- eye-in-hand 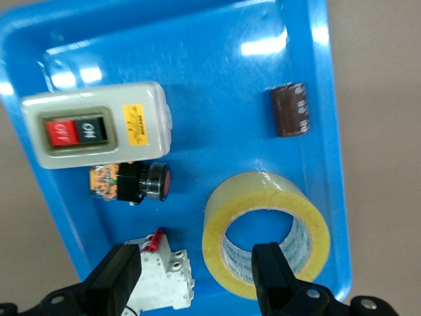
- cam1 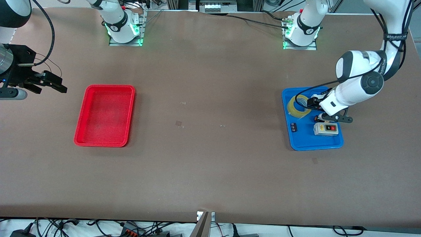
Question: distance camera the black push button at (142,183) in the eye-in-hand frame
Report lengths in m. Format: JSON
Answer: {"value_m": 0.219}

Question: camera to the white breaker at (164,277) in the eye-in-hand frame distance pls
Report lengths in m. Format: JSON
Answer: {"value_m": 0.241}

